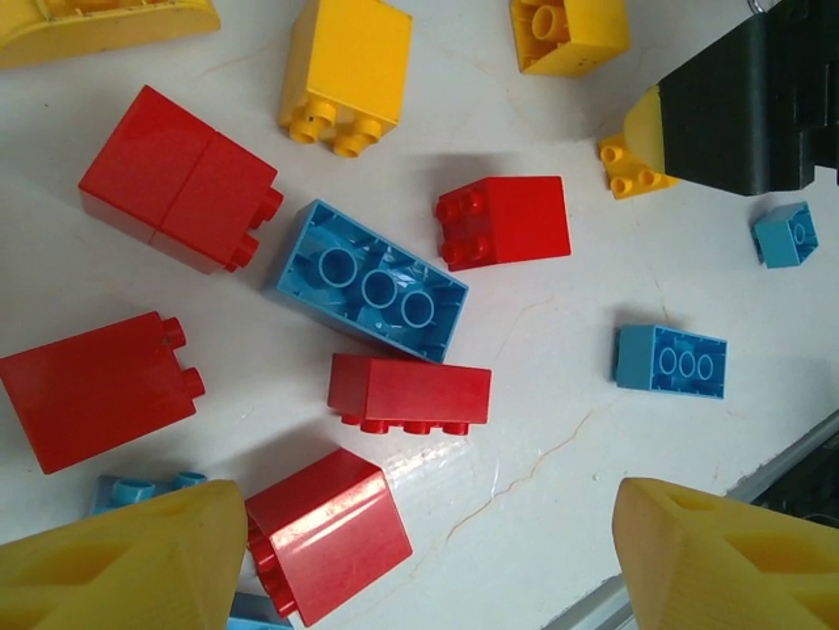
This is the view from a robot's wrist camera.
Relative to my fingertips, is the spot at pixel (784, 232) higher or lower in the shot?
higher
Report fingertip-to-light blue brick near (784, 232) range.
about 12.8 inches
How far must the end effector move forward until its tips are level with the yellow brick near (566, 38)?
about 6.8 inches
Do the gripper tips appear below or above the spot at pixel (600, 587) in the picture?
above
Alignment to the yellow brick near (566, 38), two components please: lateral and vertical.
right: 2.3 inches, up: 3.3 inches
